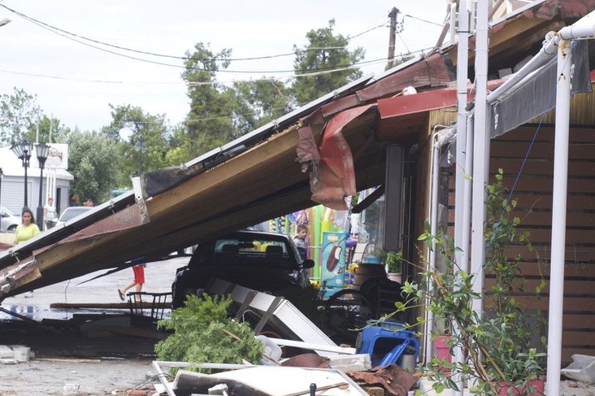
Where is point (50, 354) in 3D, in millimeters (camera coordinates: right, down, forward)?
(-3261, 2063, 12163)

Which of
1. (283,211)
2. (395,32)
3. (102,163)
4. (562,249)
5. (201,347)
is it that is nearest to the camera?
(562,249)

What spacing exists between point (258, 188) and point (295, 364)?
3.23 meters

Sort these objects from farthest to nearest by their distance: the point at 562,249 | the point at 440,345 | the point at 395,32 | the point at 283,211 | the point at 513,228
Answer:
1. the point at 395,32
2. the point at 283,211
3. the point at 440,345
4. the point at 513,228
5. the point at 562,249

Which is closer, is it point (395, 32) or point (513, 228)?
point (513, 228)

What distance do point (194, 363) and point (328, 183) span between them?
2.43 meters

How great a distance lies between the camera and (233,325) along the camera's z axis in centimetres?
1052

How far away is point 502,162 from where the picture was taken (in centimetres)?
994

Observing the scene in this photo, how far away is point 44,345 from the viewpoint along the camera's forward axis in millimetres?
12904

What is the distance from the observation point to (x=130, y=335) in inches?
551

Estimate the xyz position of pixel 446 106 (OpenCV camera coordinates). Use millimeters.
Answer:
(1628, -1002, 10111)

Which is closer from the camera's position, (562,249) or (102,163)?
(562,249)

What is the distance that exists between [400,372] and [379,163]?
230 inches

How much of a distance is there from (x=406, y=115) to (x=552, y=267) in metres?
5.63

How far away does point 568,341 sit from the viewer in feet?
33.1

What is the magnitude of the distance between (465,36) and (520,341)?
269cm

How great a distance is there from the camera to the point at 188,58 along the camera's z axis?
50.5 meters

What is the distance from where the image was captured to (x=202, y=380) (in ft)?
29.3

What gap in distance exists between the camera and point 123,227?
35.3 ft

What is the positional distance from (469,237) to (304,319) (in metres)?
4.28

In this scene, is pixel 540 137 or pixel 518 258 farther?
pixel 540 137

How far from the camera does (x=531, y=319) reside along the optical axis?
9725 mm

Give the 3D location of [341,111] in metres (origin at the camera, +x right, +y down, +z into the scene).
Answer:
(0.49, -0.95, 10.17)
